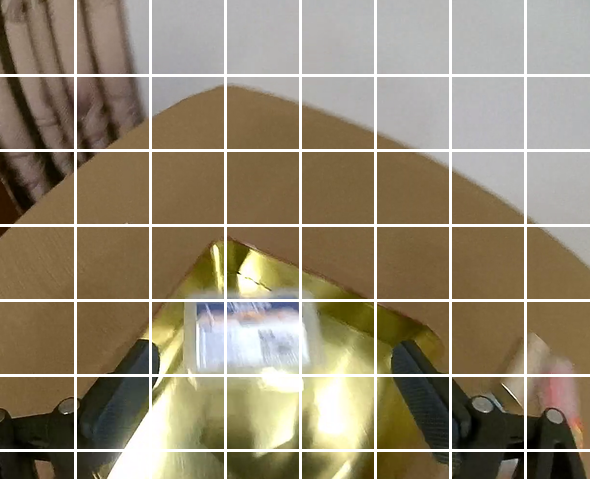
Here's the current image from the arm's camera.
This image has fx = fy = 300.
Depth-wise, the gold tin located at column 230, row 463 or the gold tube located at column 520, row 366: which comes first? the gold tin
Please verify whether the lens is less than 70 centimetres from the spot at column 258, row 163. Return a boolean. true
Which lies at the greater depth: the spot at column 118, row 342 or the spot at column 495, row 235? the spot at column 495, row 235
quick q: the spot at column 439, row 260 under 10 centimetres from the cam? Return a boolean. false
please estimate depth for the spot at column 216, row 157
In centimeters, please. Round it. 38 centimetres
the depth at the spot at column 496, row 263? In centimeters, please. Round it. 32 centimetres
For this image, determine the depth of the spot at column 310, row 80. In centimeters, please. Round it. 46 centimetres
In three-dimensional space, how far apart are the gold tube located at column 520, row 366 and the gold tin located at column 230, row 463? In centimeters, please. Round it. 30 centimetres
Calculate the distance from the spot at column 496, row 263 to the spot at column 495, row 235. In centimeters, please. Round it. 6 centimetres
